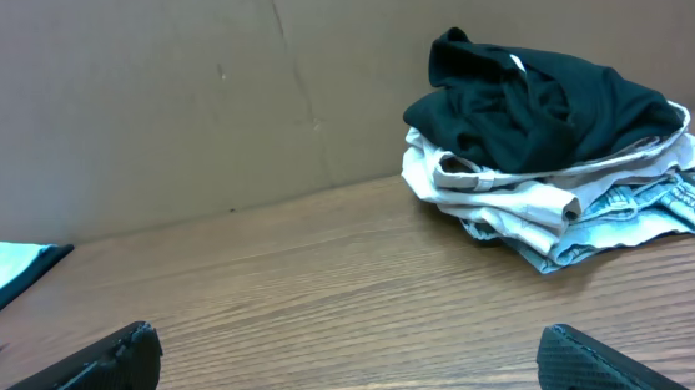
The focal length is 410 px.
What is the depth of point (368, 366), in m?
0.319
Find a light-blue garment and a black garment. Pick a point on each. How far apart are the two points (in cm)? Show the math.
Light-blue garment: pixel (678, 204), depth ≈ 34.4 cm
Black garment: pixel (544, 118), depth ≈ 33.7 cm
Difference in the image plane ≈ 13.9 cm
Depth difference = 34.4 - 33.7 = 0.7 cm
Total distance = √(difference in the image plane² + depth difference²) = √(13.9² + 0.7²) = 13.9 cm
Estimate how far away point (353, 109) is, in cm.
57.8
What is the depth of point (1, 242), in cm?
70.8
